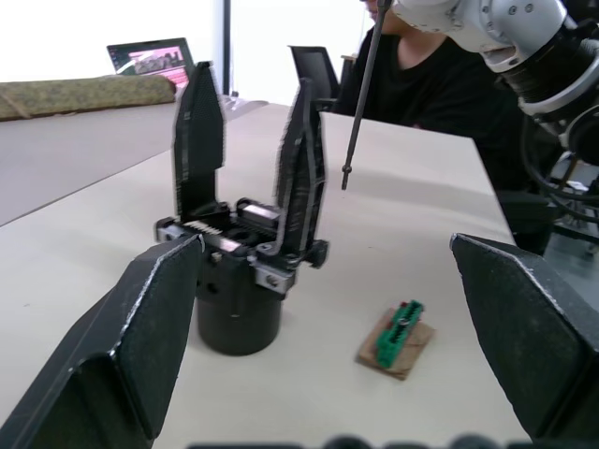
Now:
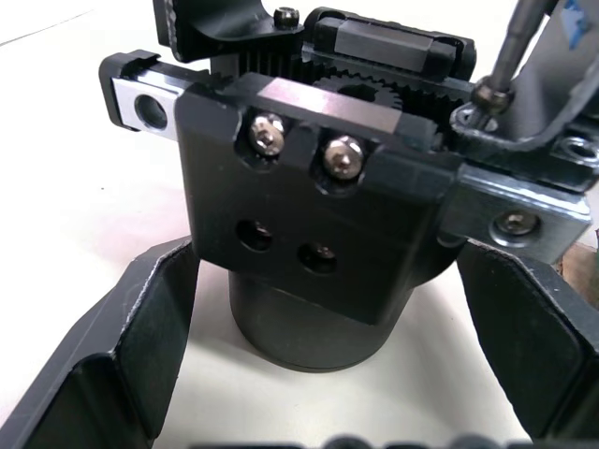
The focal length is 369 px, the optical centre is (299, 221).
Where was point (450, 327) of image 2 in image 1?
[306, 344]
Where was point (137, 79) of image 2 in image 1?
[166, 228]
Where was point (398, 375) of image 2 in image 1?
[270, 361]
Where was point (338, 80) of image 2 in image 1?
[237, 229]
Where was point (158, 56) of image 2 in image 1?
[174, 220]
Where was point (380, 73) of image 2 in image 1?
[256, 227]
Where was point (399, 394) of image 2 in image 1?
[268, 368]
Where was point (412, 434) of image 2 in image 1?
[268, 384]
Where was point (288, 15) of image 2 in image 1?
[223, 205]
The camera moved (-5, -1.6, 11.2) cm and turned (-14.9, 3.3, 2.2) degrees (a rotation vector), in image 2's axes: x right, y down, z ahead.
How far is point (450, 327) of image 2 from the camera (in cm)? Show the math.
Same point in image 1: (306, 344)
Lens distortion: small
Corrected for the turn = (306, 344) rotated by (14.9, -3.3, -2.2) degrees = (288, 244)
Shift in x = 288 - 450 = -162 px
Pixels from centre = 288 - 299 = -11 px
Depth = (focal length * move right - pixels from centre * move ahead) / shift = (369 * (-5) - (-11) * 11.2) / (-162) = (-1845 - (-123.2)) / (-162) = -1721.8 / (-162) = 10.6 cm
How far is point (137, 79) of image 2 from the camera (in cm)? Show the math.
Same point in image 1: (166, 228)
Lens distortion: small
Corrected for the turn = (166, 228) rotated by (14.9, -3.3, -2.2) degrees = (136, 135)
Shift in y = 135 - 79 = 56 px
Pixels from centre = 135 - 221 = -86 px
Depth = (focal length * move down - pixels from centre * move ahead) / shift = (369 * (-1.6) - (-86) * 11.2) / 56 = (-590.4 - (-963.2)) / 56 = 372.8 / 56 = 6.7 cm
